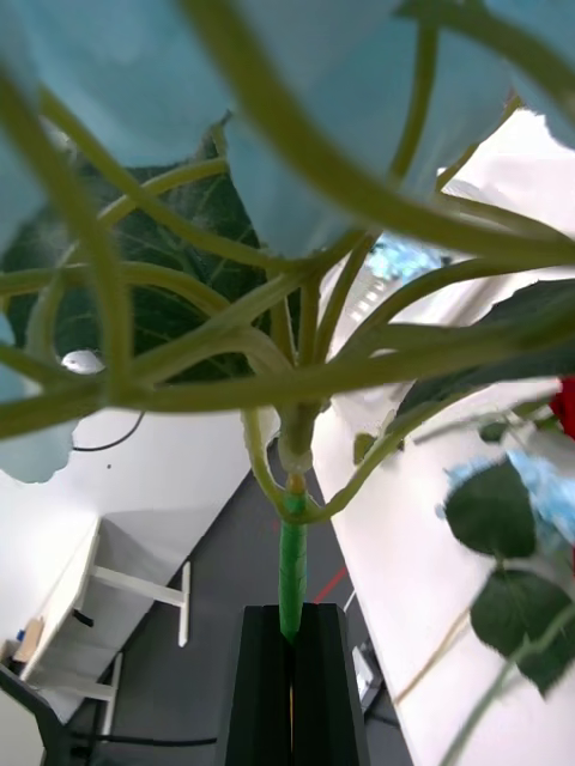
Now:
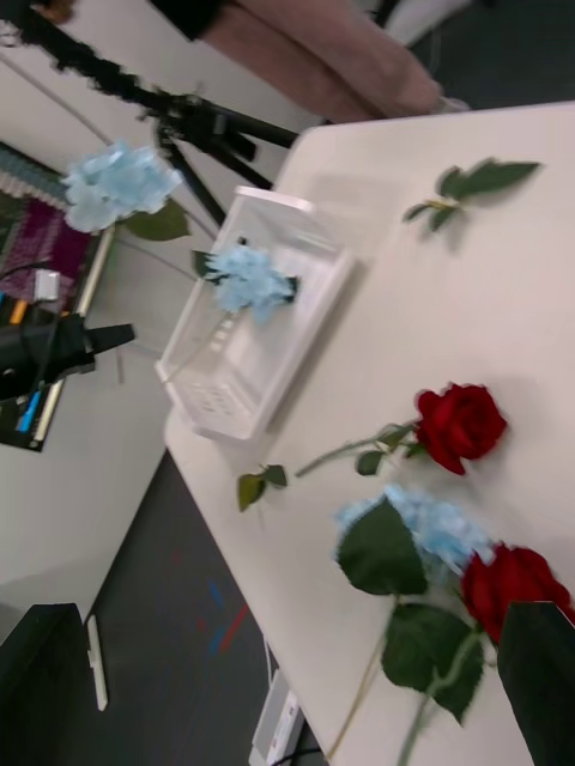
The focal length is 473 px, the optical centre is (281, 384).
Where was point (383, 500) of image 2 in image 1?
[503, 460]
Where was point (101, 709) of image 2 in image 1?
[180, 645]
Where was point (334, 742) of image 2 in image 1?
[405, 688]
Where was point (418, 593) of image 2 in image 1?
[524, 556]
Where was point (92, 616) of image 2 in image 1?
[188, 563]
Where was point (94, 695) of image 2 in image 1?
[175, 631]
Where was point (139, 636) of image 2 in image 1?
[226, 590]
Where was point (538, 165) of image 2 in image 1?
out of view
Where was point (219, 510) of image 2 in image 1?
[331, 466]
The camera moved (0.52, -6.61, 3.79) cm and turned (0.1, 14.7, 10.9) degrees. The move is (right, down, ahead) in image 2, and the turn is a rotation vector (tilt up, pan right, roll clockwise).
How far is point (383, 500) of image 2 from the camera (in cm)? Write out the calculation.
Match in image 1: (503, 460)
Lens distortion: small
Corrected for the turn = (503, 460) rotated by (-0.1, -14.7, -10.9) degrees = (378, 426)
Parallax in y = 426 − 500 = -74 px
Pixels from centre = 426 − 384 = 42 px
Depth = (focal length × move down − pixels from centre × move ahead) ÷ parallax = (473 × (-6.61) − 42 × 3.79) ÷ (-74) = (-3126.53 − 159.18) ÷ (-74) = -3285.71 ÷ (-74) = 44.4 cm
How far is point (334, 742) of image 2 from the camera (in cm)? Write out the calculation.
Match in image 1: (405, 688)
Lens distortion: too large to triangulate
Depth by eye ≈ 49.4 cm
